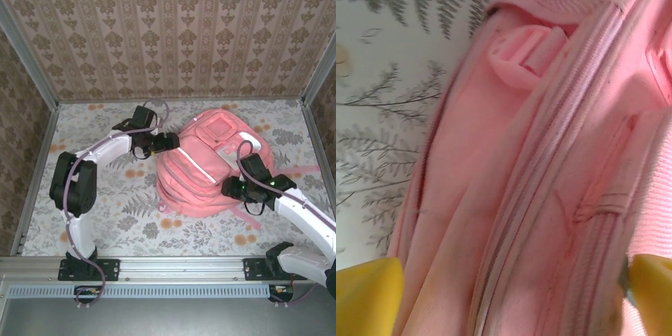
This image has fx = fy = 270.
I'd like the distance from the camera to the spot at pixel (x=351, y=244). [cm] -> 14.6
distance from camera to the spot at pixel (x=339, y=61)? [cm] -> 13.8
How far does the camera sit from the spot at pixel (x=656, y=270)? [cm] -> 7.6
